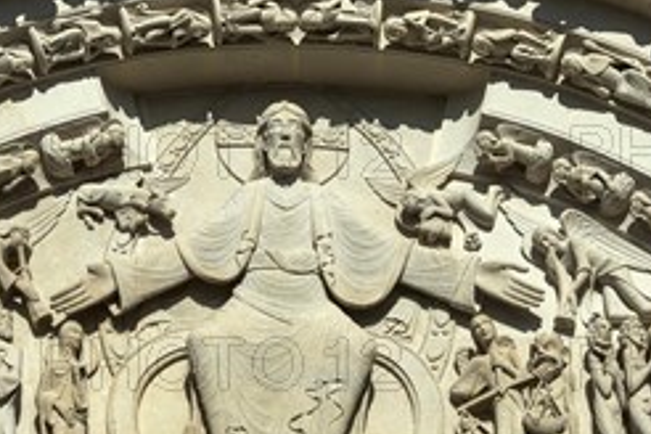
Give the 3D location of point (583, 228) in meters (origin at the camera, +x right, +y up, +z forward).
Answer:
(1.01, -0.05, 11.13)

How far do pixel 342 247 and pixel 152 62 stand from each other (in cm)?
109

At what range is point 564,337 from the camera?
10.9 metres

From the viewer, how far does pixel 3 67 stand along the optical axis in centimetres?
1109

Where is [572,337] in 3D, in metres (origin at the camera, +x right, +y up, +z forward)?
(0.94, -0.46, 10.88)

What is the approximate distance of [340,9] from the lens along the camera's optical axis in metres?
11.3

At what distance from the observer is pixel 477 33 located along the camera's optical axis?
37.1ft

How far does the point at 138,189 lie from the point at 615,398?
6.69 feet

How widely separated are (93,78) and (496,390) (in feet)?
6.73

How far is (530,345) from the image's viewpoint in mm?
10858

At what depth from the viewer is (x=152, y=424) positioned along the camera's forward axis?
34.8ft

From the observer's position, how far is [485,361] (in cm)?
1075

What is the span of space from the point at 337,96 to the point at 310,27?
14.5 inches

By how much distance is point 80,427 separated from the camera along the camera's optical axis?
413 inches

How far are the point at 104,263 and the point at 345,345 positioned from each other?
99cm

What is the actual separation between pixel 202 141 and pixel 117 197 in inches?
19.4

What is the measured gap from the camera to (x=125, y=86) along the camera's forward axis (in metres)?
11.4

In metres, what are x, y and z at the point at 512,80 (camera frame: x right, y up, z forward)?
(0.74, 0.54, 11.35)
